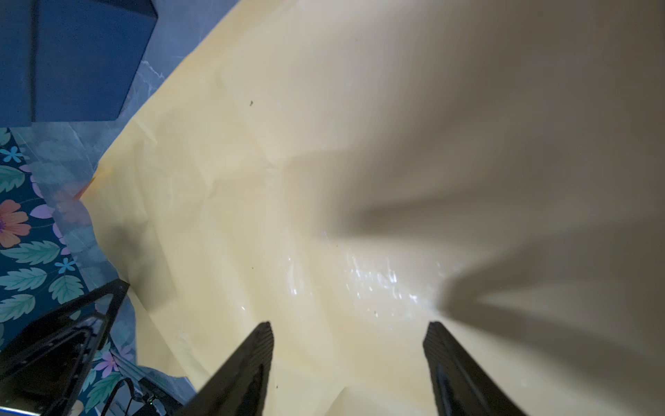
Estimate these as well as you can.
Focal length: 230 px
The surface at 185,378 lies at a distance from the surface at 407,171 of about 0.42 metres.
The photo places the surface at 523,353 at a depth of 0.09 metres.
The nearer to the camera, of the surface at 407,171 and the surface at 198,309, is the surface at 407,171.
